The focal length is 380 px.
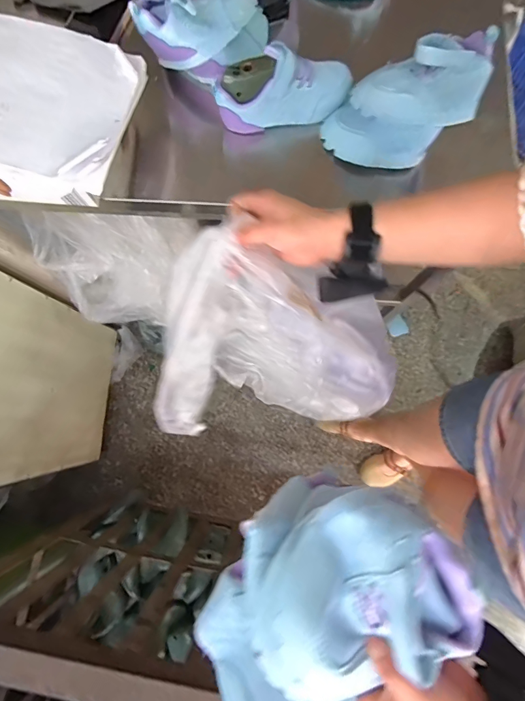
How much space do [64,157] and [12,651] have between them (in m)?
0.539

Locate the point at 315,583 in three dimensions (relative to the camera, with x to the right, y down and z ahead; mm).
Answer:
(42, 183, 302)

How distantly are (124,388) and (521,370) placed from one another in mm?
1092

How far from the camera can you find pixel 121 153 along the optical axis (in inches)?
21.93

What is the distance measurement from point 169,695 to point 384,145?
69.2 centimetres

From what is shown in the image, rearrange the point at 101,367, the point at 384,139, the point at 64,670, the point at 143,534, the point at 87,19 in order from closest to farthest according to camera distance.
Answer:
the point at 64,670 < the point at 384,139 < the point at 87,19 < the point at 143,534 < the point at 101,367

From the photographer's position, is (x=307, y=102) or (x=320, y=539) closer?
(x=320, y=539)

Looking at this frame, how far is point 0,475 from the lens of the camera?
0.733m

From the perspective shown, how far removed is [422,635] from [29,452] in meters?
0.821

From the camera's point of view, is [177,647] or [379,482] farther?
[379,482]

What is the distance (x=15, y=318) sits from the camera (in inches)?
29.10

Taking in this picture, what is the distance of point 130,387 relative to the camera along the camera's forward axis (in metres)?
1.241

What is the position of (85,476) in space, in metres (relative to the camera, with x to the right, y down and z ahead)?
(-0.539, 0.384, 1.184)

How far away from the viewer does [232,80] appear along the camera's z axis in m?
0.472

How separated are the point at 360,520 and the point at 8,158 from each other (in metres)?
0.514

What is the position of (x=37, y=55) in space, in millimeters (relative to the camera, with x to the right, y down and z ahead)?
(-266, -349, 448)

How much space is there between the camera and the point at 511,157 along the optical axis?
0.548 metres

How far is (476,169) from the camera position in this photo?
56.0 centimetres

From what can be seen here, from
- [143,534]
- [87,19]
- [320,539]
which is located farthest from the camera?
[143,534]

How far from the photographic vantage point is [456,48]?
1.384 ft

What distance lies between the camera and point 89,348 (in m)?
0.999

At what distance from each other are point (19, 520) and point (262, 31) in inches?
47.53

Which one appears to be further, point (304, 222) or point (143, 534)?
point (143, 534)
